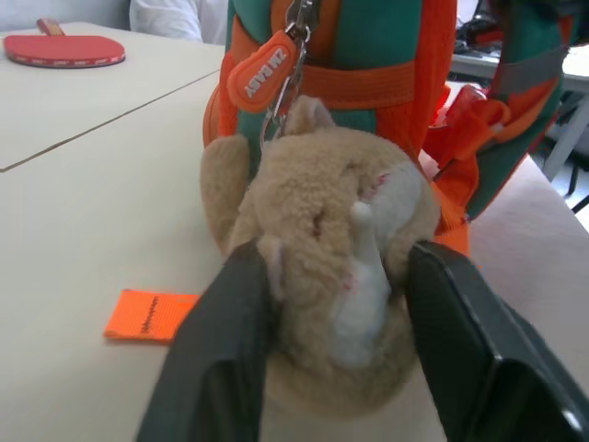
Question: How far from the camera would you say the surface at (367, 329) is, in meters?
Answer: Roughly 0.077 m from the viewpoint.

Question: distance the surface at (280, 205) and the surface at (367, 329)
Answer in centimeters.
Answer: That's roughly 3.5 cm.

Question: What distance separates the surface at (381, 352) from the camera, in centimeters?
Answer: Maybe 8.3 cm.

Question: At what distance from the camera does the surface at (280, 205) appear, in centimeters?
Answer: 9.0 cm from the camera.

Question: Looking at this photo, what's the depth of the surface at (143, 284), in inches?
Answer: Estimated at 6.8 in.

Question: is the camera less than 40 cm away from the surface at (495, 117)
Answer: Yes.

